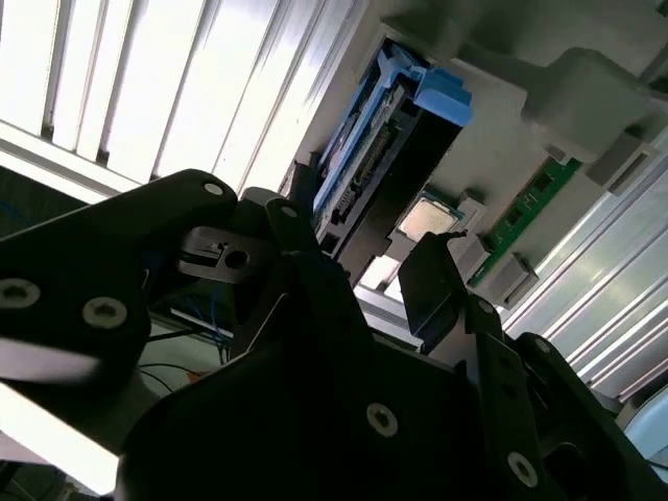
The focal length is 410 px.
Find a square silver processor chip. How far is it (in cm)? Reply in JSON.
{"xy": [428, 216], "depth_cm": 29.2}
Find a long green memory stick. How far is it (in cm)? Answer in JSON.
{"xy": [553, 174], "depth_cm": 26.9}
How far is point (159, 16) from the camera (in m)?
0.249
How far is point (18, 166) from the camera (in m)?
0.303
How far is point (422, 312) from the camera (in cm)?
13.2
